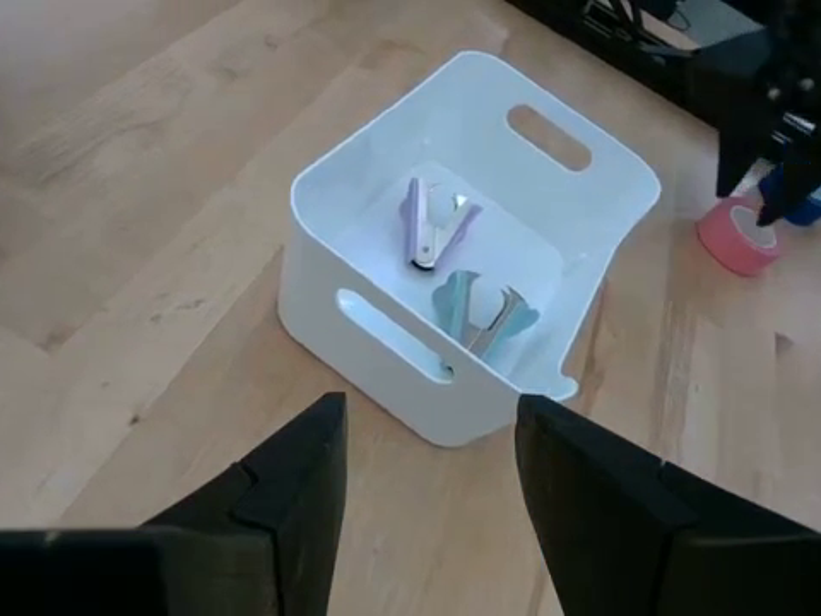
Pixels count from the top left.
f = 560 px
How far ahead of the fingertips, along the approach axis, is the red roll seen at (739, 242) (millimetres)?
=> 319
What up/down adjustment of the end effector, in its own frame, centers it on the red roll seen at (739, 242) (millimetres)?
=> down: 36
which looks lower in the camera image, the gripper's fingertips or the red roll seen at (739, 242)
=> the gripper's fingertips
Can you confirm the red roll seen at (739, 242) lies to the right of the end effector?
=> yep
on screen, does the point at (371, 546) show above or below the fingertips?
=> below
